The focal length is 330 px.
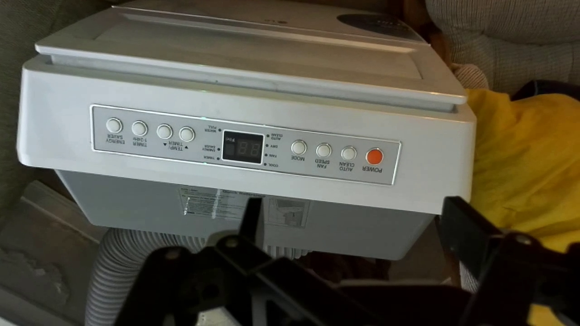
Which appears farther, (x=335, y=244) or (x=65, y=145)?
(x=335, y=244)

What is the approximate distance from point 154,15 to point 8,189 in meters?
0.467

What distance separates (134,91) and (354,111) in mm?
213

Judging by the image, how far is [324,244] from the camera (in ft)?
1.465

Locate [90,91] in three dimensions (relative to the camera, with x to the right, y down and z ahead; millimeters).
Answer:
(-196, -72, 324)

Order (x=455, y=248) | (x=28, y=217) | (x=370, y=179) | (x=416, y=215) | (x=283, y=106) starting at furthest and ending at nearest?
(x=28, y=217)
(x=416, y=215)
(x=370, y=179)
(x=283, y=106)
(x=455, y=248)

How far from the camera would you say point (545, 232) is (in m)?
0.438

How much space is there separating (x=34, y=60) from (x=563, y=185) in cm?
61.9

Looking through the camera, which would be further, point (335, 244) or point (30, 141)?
point (335, 244)

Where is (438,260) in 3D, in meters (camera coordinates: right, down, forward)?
(0.344, 0.223, 0.781)

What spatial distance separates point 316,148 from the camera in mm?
338

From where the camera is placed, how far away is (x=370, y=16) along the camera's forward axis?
618 mm

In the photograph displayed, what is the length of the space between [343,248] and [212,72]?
0.282 meters

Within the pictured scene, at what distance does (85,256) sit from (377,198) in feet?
4.407

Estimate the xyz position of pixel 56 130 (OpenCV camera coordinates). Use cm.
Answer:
(-23.7, -3.5, 33.6)

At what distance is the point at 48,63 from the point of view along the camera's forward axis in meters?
0.332

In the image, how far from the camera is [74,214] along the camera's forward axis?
4.344 ft

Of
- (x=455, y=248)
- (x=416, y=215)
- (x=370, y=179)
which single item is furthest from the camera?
(x=416, y=215)

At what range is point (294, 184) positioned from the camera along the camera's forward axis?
354 millimetres

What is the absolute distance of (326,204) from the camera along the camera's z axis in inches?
15.27

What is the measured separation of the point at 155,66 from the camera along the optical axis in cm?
32.4

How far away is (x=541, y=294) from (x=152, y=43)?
0.378 m
